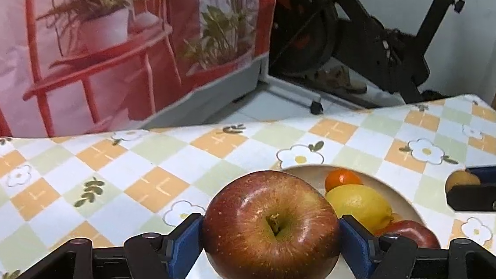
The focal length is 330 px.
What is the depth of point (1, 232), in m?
0.271
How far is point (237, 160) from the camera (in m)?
0.396
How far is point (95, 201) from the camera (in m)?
0.328
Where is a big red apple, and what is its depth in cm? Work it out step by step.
Pixel: (272, 234)
Endpoints: (215, 195), (325, 278)
Apparent size = sqrt((325 - 215)^2 + (278 - 195)^2) = 138 px
Physical size ≈ 6.0 cm
Depth = focal length * physical size / apparent size = 330 * 6.0 / 138 = 14.3 cm
